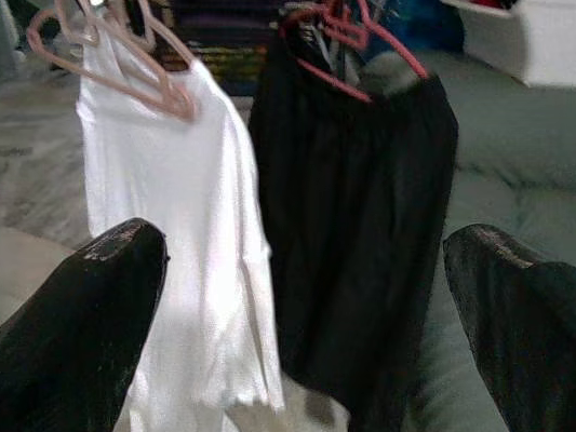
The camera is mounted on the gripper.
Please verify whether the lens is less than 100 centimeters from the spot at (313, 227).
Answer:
yep
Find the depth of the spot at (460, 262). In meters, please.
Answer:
0.099 meters
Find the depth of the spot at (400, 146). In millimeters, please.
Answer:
447 millimeters
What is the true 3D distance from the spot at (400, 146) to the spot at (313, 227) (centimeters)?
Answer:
15.1 centimeters
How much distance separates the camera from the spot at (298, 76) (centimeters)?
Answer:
53.0 centimeters
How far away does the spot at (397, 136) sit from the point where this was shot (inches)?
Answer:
17.7 inches
